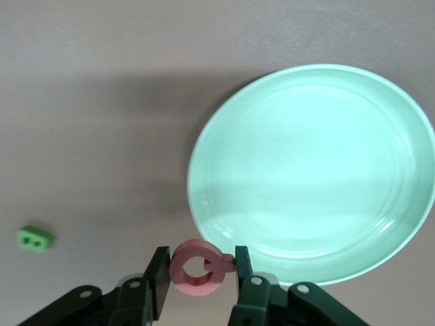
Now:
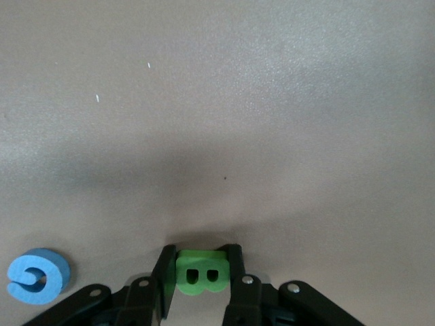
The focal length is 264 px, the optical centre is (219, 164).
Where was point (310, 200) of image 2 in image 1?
[91, 219]
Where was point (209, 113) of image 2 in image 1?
[37, 162]
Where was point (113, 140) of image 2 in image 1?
out of view
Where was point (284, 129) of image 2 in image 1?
[77, 181]
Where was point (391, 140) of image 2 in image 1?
[137, 202]
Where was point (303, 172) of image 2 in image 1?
[87, 205]
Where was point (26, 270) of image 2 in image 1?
out of view
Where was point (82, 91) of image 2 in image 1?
out of view
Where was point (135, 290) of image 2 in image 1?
on the gripper
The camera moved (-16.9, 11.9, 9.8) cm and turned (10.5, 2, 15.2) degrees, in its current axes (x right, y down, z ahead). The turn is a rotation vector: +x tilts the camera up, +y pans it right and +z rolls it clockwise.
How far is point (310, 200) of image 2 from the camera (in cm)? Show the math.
Same point in image 1: (91, 219)
Lens distortion: small
Corrected for the turn = (91, 219) rotated by (-10.5, -2, -15.2) degrees = (97, 310)
Parallax in x = 97 - 310 = -213 px
Pixels from centre = 97 - 219 = -122 px
Depth = (focal length × move right - pixels from centre × move ahead) / parallax = (264 × (-16.9) - (-122) × 9.8) / (-213) = (-4461.6 - (-1195.6)) / (-213) = -3266 / (-213) = 15.3 cm
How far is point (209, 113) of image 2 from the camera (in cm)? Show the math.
Same point in image 1: (37, 162)
Lens distortion: small
Corrected for the turn = (37, 162) rotated by (-10.5, -2, -15.2) degrees = (30, 263)
Parallax in x = 30 - 209 = -179 px
Pixels from centre = 30 - 219 = -189 px
Depth = (focal length × move right - pixels from centre × move ahead) / parallax = (264 × (-16.9) - (-189) × 9.8) / (-179) = (-4461.6 - (-1852.2)) / (-179) = -2609.4 / (-179) = 14.6 cm
